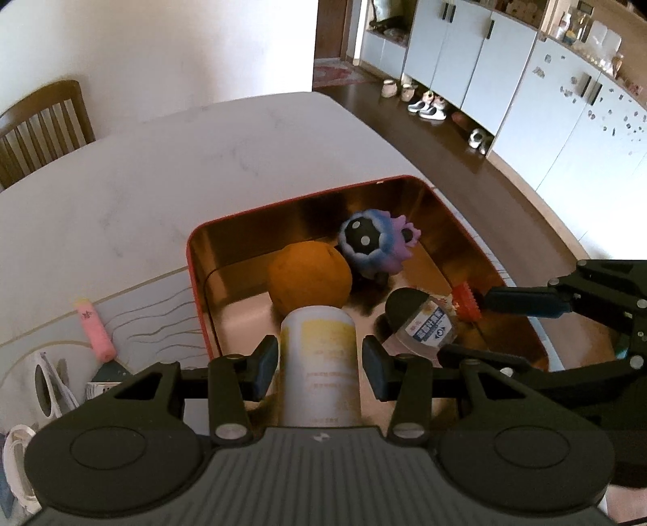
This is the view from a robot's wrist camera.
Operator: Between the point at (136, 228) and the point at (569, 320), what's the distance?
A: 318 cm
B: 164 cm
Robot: B: 164 cm
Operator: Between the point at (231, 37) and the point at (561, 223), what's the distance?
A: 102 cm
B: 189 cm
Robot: B: 189 cm
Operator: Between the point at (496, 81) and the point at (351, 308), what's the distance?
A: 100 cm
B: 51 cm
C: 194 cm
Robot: C: 194 cm
